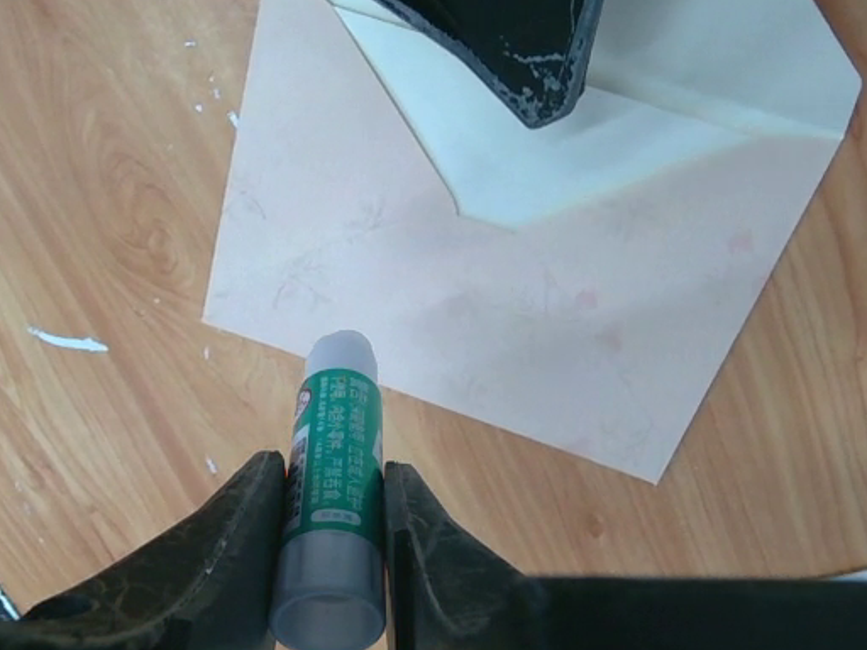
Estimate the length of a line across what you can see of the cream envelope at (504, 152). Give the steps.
Actual size ≈ 16.2 cm
Edges: (251, 62), (780, 252)
Size in pixels = √((780 − 251)² + (252 − 62)²) = 562 px
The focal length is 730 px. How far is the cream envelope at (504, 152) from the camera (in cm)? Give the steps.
Depth = focal length × actual size / size in pixels = 730 × 16.2 / 562 = 21.0 cm
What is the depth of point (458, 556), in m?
0.091
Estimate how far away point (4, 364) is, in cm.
28.2
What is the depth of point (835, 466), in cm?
22.3
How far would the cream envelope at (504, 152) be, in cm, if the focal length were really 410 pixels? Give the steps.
Depth = focal length × actual size / size in pixels = 410 × 16.2 / 562 = 11.8 cm
